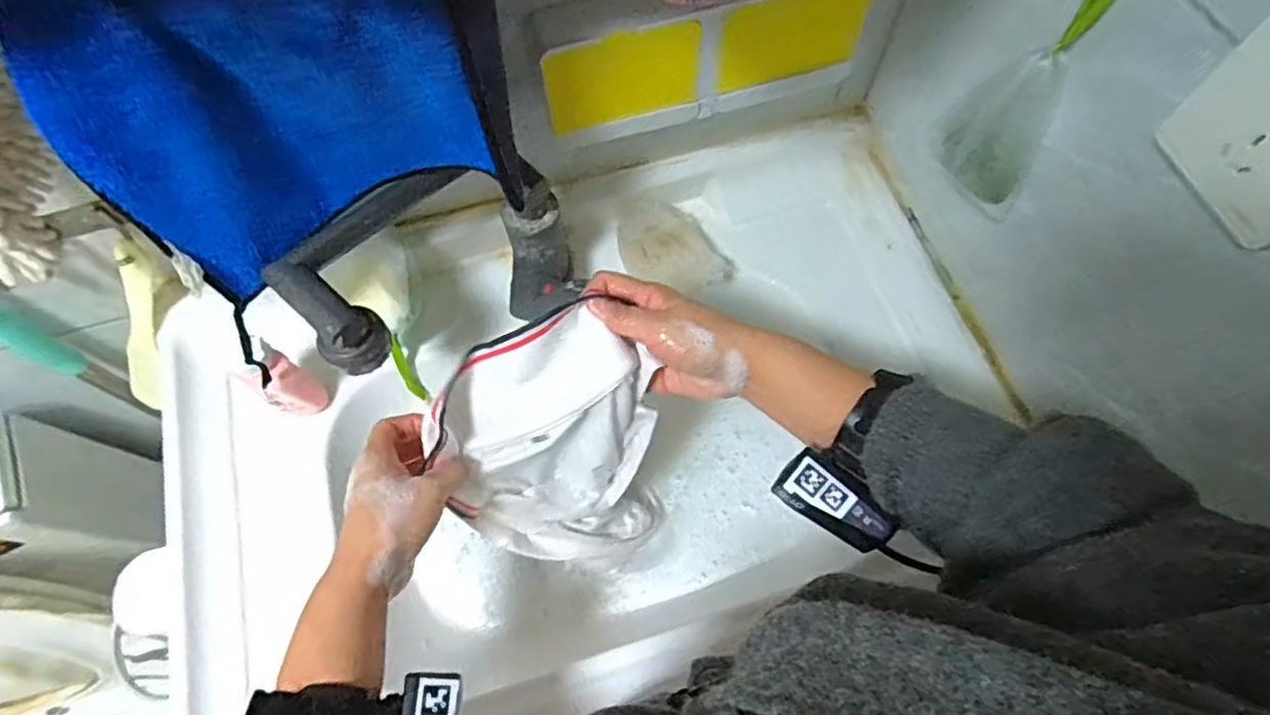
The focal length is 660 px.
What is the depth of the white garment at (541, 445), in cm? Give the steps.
Edge pixels: (583, 296), (582, 559)
Actual span: about 20.8 cm
Span in pixels = sqrt((583 - 582)^2 + (559 - 296)^2) = 263 px
Distance from the camera = focal length * actual span / span in pixels = 660 * 20.8 / 263 = 52.2 cm
